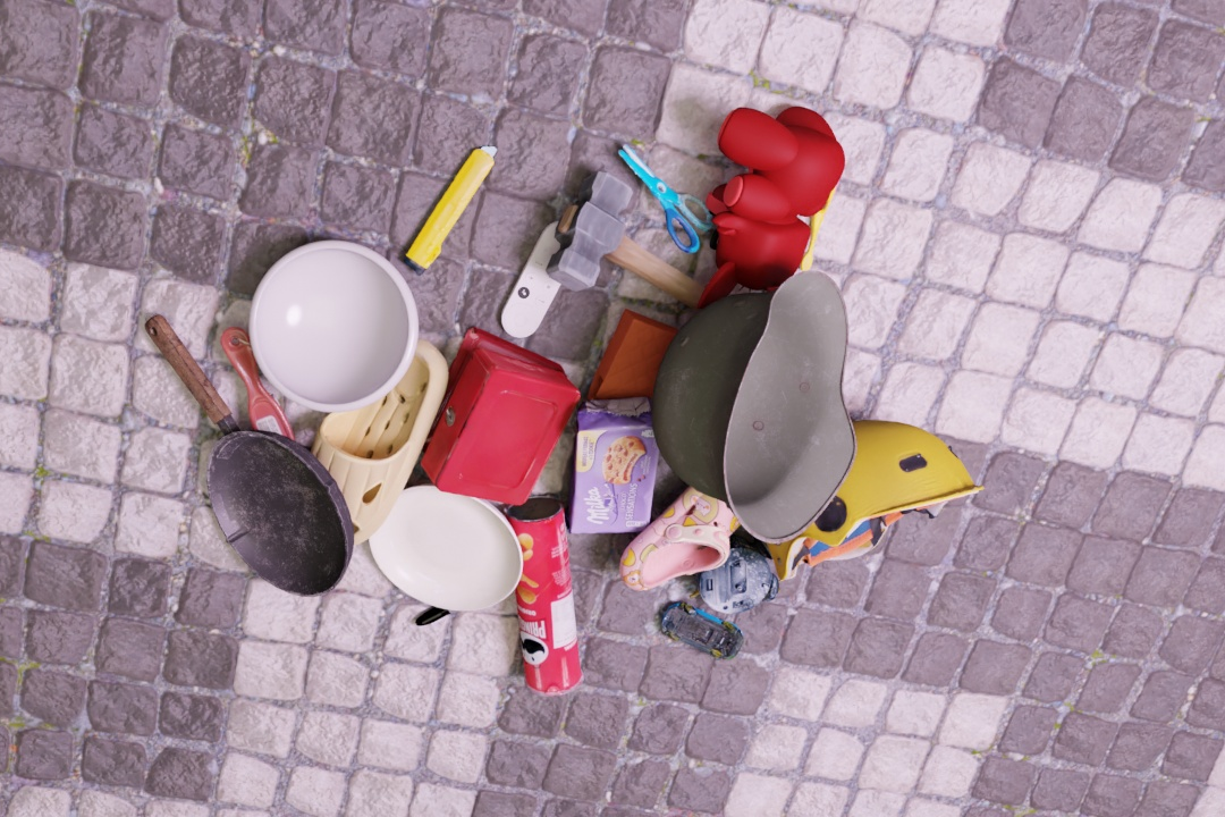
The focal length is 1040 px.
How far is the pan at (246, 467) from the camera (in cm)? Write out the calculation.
Edge pixels: (145, 327), (351, 557)
Real size across the line of sight ~ 33.5 cm
Apparent size = sqrt((351 - 145)**2 + (557 - 327)**2) = 309 px
Depth = focal length * real size / apparent size = 1040 * 33.5 / 309 = 112.8 cm
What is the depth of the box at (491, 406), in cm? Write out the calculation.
Edge pixels: (528, 350), (464, 495)
Real size across the line of sight ~ 17.2 cm
Apparent size = sqrt((528 - 464)**2 + (495 - 350)**2) = 158 px
Depth = focal length * real size / apparent size = 1040 * 17.2 / 158 = 113.2 cm
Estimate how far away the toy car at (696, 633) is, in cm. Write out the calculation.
Edge pixels: (660, 612), (741, 647)
Real size across the line of sight ~ 10.9 cm
Apparent size = sqrt((741 - 660)**2 + (647 - 612)**2) = 88 px
Depth = focal length * real size / apparent size = 1040 * 10.9 / 88 = 128.8 cm
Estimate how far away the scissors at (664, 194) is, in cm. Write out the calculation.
Edge pixels: (626, 144), (695, 253)
Real size across the line of sight ~ 13.5 cm
Apparent size = sqrt((695 - 626)**2 + (253 - 144)**2) = 129 px
Depth = focal length * real size / apparent size = 1040 * 13.5 / 129 = 108.8 cm
